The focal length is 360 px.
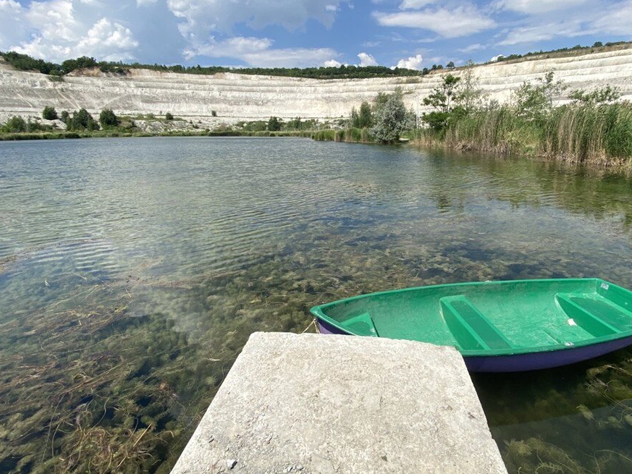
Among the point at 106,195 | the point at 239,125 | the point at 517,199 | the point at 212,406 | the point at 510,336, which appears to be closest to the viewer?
the point at 212,406

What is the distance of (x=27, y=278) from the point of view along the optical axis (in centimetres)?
639

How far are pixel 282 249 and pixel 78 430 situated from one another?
4183 mm

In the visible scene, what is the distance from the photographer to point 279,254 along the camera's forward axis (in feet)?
22.5

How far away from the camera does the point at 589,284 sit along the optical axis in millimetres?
4221

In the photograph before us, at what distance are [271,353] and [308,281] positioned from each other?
3137 mm

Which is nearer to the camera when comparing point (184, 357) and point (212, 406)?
point (212, 406)

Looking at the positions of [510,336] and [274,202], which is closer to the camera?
[510,336]

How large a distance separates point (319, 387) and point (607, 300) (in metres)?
3.99

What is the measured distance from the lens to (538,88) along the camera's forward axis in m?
27.0

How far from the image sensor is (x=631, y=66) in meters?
50.3

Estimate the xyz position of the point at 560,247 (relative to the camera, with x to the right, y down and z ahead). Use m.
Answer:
(4.96, 0.21, 6.66)

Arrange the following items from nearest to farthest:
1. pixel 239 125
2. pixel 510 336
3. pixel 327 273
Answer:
1. pixel 510 336
2. pixel 327 273
3. pixel 239 125

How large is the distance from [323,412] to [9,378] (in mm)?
3633

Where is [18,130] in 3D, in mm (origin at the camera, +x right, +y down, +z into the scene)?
(-41779, -15536, 55635)

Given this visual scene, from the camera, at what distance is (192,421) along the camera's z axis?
11.0ft

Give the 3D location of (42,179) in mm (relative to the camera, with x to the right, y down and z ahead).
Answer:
(-11171, -2482, 16245)

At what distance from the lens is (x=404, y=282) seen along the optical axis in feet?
18.4

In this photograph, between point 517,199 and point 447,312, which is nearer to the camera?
point 447,312

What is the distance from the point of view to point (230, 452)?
6.30 ft

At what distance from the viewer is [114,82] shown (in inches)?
3132

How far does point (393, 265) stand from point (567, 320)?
2836 mm

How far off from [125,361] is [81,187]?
40.6 ft
